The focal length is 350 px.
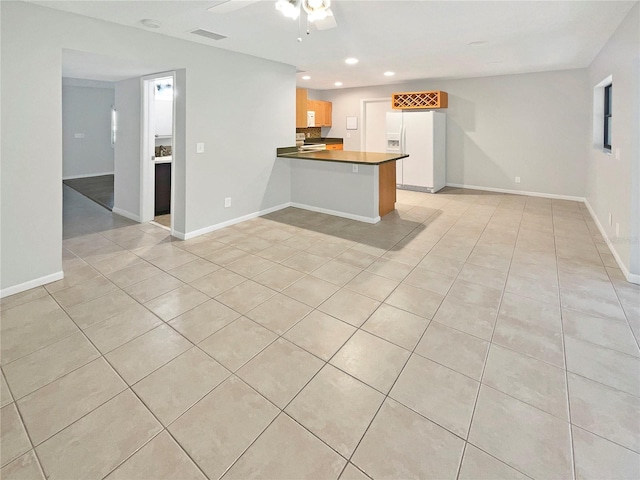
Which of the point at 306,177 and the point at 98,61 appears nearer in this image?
the point at 98,61

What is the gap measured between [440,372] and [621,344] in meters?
1.25

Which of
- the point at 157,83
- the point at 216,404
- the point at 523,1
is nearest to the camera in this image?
the point at 216,404

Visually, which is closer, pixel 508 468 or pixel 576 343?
pixel 508 468

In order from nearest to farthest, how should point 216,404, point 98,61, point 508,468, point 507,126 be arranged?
point 508,468
point 216,404
point 98,61
point 507,126

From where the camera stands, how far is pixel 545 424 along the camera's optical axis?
5.32 ft

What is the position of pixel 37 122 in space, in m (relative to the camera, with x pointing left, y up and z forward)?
(2.34, 0.97, 2.90)

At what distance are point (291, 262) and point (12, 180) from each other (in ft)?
7.98

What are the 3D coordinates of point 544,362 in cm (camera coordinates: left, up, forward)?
(-132, -72, 206)

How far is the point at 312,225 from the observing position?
16.2ft

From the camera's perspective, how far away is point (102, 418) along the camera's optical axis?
166 cm

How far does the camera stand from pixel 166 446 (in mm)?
1517

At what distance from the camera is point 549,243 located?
4.13 metres

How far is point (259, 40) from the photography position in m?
4.04

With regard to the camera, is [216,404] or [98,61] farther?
[98,61]

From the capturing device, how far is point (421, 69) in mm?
6059

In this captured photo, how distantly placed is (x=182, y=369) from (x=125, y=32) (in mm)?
3321

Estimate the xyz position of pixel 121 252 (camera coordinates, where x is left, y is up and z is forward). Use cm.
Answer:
(222, -14, 390)

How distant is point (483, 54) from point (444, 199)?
8.16 ft

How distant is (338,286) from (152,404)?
170 centimetres

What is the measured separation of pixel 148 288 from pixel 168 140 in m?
3.79

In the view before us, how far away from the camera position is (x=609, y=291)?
291 cm

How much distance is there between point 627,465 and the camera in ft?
4.61
